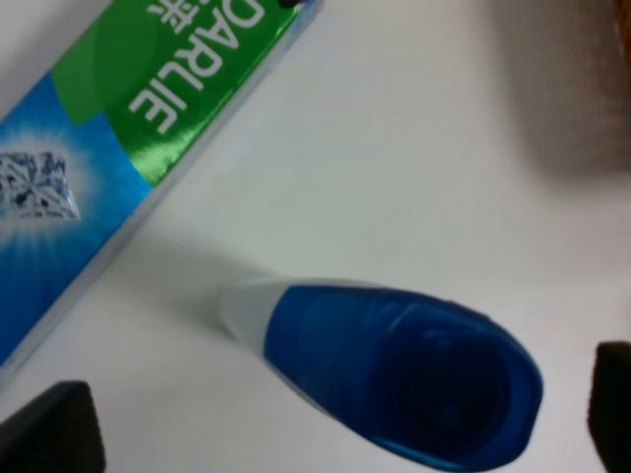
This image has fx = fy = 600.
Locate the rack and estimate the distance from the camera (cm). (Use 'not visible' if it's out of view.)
not visible
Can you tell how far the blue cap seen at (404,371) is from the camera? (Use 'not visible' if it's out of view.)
11.2 centimetres
